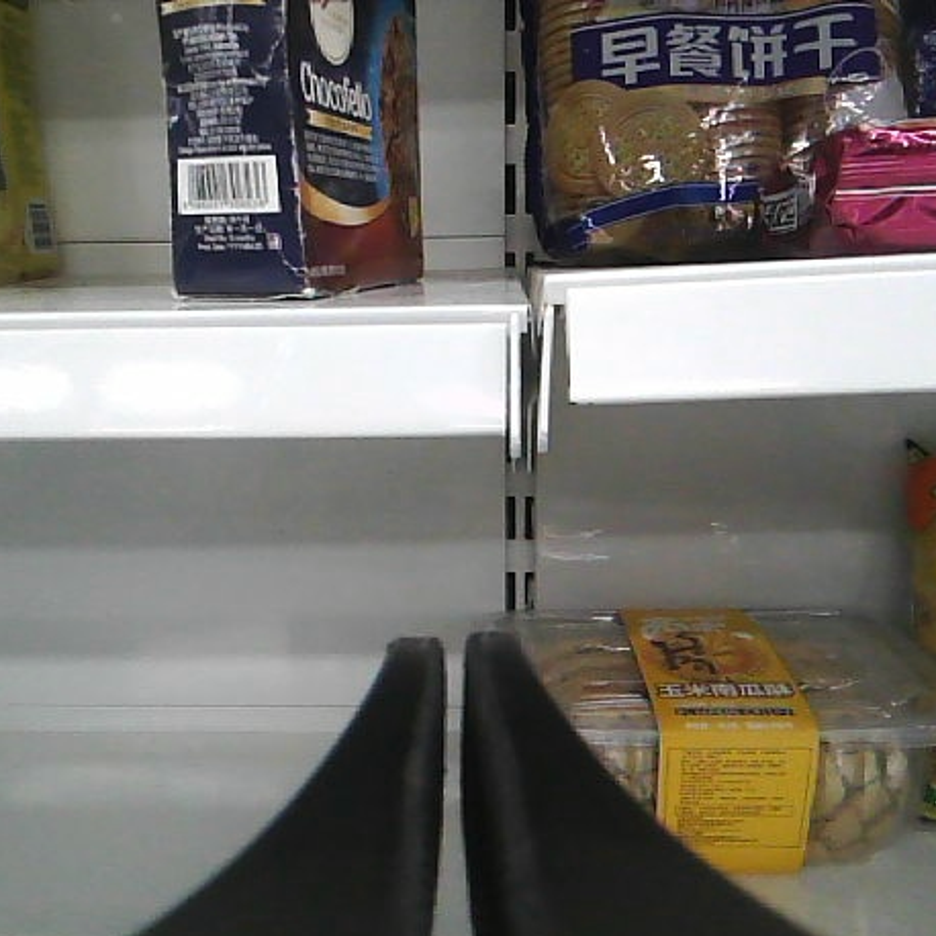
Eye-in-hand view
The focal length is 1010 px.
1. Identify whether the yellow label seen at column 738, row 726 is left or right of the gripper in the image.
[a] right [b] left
[a] right
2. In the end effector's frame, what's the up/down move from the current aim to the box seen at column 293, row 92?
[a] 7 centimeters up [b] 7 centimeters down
[a] 7 centimeters up
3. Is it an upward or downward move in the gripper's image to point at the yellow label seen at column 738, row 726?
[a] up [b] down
[b] down
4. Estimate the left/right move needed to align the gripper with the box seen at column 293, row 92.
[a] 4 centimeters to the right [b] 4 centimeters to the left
[b] 4 centimeters to the left
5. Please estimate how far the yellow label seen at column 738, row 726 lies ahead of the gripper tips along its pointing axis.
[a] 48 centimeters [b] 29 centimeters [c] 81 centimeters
[b] 29 centimeters
